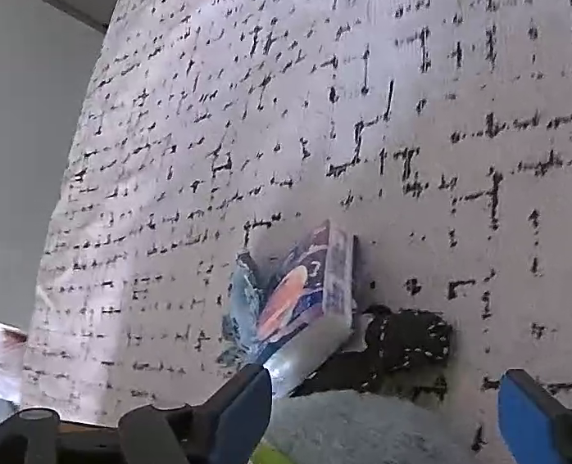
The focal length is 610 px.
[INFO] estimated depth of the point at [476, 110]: 25.4 centimetres
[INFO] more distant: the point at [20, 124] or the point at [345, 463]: The point at [20, 124]
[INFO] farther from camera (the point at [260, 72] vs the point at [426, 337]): The point at [260, 72]
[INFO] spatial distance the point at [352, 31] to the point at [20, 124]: 145.6 centimetres
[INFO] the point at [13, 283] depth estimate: 149.3 centimetres
